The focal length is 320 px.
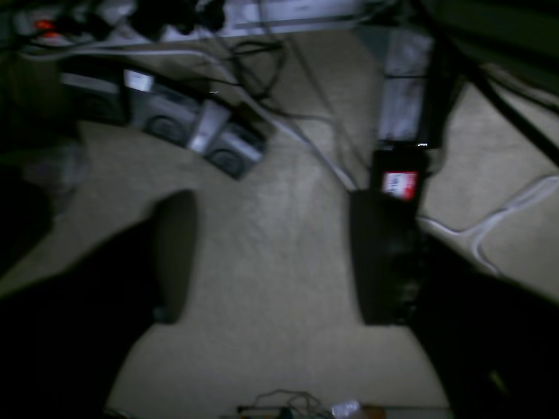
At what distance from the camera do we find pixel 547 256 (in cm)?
80.0

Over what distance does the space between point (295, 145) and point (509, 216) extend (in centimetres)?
54.2

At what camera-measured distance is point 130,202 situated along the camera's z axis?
749mm

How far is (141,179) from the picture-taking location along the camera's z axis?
71.2 cm

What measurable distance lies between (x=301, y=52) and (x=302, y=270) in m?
0.506

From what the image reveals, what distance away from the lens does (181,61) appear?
0.564 meters

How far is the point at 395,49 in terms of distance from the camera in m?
0.461

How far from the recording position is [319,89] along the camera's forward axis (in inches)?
22.62

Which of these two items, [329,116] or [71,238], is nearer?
[329,116]

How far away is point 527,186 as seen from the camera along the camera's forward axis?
0.696 metres

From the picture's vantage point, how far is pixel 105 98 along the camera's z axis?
55.7 centimetres

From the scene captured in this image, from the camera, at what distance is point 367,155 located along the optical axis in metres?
0.642

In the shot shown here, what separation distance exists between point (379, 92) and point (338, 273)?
1.447ft

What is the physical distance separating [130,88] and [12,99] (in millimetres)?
270

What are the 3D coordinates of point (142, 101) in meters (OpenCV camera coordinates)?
(-0.245, -0.192, 0.564)

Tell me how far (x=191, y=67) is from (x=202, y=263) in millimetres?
475

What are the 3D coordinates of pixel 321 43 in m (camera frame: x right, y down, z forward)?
(0.070, -0.277, 0.532)

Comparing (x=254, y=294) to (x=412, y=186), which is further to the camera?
(x=254, y=294)

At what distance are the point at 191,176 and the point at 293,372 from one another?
75.3 centimetres

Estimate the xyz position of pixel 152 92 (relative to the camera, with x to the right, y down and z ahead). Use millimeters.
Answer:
(-222, -204, 553)

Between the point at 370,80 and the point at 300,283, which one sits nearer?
the point at 370,80
